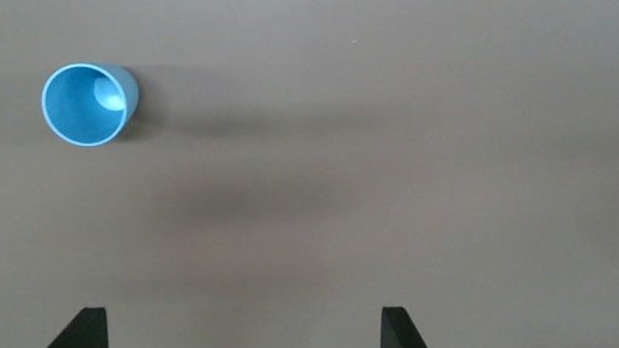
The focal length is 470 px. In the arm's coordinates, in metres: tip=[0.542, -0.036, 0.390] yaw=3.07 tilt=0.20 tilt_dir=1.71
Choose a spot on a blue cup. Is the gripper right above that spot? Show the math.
Blue cup: pixel (89, 97)
Spot straight below the gripper: (251, 107)
Error right in the picture ≈ -0.175 m
Error up in the picture ≈ 0.018 m
Picture right, in the arm's axes = (cos(yaw), sin(yaw)) = (cos(3.07), sin(3.07)) = (-0.997, 0.072)
Picture up, in the arm's axes = (-sin(yaw), cos(yaw)) = (-0.072, -0.997)
Move = error right * picture right + error up * picture up = -0.175 * (-0.997, 0.072) + 0.018 * (-0.072, -0.997) = (0.173, -0.031) m
Goal = tip + move = (0.542, -0.036) + (0.173, -0.031) = (0.715, -0.067) m
Length of the move = sqrt(0.173^2 + (-0.031)^2) = 0.176 m
Lined up (within 0.02 m)? 0.176 >= 0.02, so no
